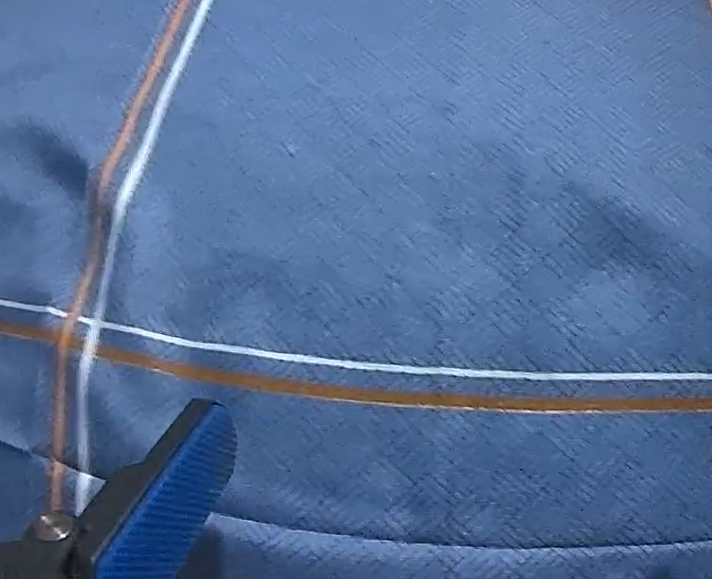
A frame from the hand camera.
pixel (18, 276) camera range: 16.8 cm
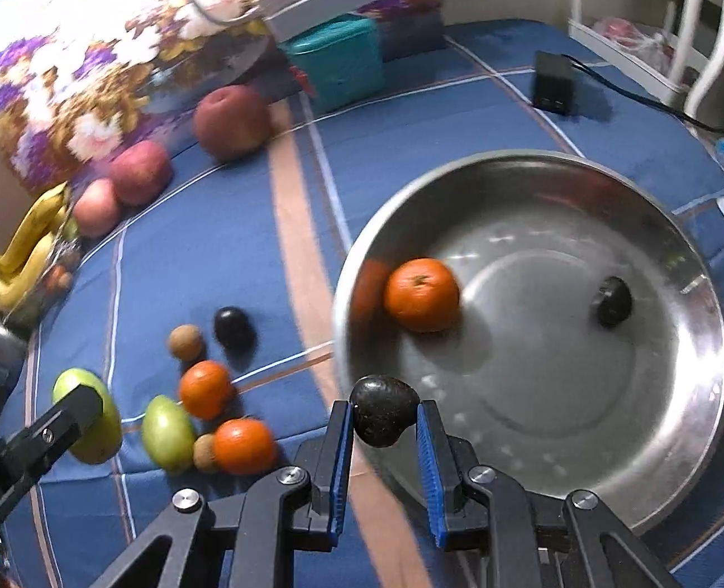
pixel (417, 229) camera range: 20.1 cm
